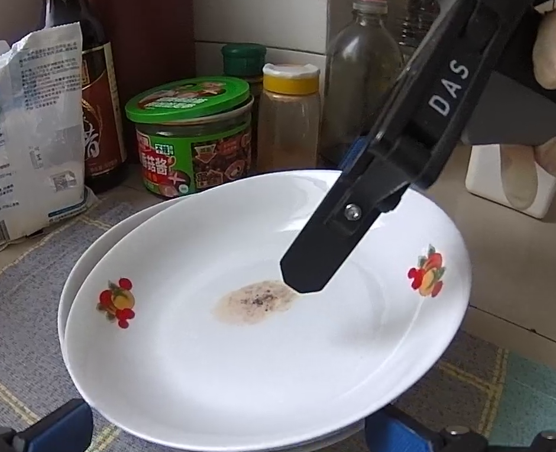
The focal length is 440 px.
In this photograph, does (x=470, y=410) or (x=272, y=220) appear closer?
(x=470, y=410)

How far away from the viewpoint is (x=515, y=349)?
0.775 feet

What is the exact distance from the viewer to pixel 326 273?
0.516 ft

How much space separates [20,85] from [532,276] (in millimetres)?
407

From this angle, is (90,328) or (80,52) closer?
(90,328)

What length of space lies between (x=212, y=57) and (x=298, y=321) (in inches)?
13.54

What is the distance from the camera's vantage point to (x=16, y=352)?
214 millimetres

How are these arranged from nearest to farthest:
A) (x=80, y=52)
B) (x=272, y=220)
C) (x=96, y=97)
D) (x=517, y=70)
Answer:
(x=517, y=70)
(x=272, y=220)
(x=80, y=52)
(x=96, y=97)

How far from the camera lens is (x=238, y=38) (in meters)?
0.421

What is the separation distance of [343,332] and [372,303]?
0.064ft

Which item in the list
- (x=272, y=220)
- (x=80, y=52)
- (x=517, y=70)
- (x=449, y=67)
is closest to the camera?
(x=449, y=67)

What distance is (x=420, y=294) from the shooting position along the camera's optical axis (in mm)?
176

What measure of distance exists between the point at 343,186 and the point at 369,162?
0.051 feet

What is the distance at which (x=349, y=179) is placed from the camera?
0.137 m

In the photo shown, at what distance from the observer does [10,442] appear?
3.10 inches

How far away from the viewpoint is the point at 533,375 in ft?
0.710

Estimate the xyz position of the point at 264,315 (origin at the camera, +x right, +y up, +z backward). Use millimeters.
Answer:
(-6, -41, -198)

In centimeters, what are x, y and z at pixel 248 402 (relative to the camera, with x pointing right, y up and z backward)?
(-1.1, -6.6, -15.6)

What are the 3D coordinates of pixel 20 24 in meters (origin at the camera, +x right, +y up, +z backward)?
(-0.238, 0.209, -0.345)

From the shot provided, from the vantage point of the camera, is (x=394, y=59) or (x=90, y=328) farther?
(x=394, y=59)

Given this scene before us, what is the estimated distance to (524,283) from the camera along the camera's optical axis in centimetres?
29.1

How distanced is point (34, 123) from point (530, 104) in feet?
1.020

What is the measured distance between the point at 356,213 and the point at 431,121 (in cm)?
4.3
